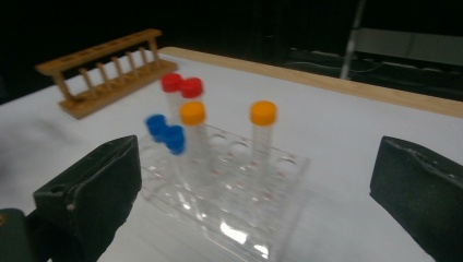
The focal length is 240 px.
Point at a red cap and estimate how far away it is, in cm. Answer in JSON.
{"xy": [191, 84], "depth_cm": 20.7}
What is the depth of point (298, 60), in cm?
206.4
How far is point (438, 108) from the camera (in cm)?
39.9
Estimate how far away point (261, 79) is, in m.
0.489
